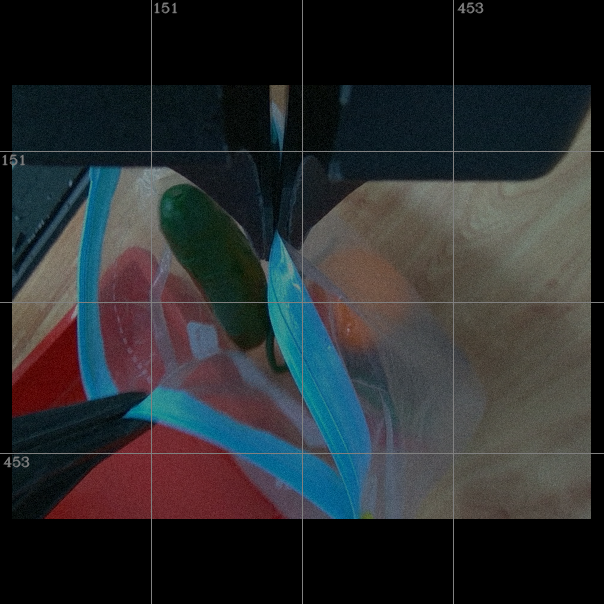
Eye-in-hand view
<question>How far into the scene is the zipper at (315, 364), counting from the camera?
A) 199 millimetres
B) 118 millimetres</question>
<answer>B</answer>
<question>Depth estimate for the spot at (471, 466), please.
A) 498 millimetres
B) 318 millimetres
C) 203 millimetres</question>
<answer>B</answer>
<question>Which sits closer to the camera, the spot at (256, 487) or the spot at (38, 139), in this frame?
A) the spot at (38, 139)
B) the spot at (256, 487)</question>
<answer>A</answer>
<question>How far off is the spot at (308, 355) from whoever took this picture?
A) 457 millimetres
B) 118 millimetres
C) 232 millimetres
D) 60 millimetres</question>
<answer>B</answer>
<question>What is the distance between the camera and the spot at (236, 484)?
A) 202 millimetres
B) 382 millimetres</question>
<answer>B</answer>
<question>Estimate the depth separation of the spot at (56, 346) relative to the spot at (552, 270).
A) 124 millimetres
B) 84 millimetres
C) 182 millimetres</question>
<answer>B</answer>
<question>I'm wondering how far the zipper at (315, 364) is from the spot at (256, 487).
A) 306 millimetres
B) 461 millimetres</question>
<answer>A</answer>
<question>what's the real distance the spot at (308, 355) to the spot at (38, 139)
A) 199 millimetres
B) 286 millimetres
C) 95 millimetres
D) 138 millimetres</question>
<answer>C</answer>
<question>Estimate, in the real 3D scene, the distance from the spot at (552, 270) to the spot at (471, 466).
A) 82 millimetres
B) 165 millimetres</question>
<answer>B</answer>
